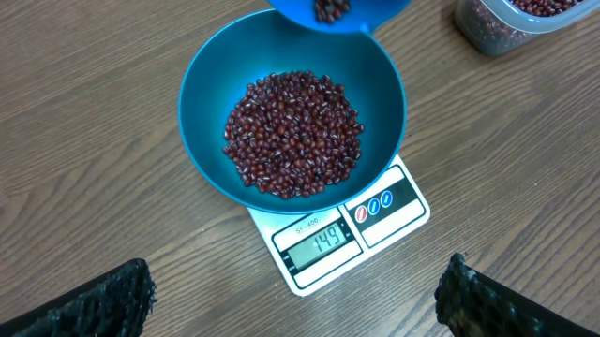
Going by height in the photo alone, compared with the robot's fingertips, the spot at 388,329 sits lower.
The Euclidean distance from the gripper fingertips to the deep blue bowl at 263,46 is 23 cm.
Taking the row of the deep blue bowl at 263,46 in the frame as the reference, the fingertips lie below it.
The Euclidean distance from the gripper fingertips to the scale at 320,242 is 19 cm.
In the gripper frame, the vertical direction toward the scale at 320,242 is down.
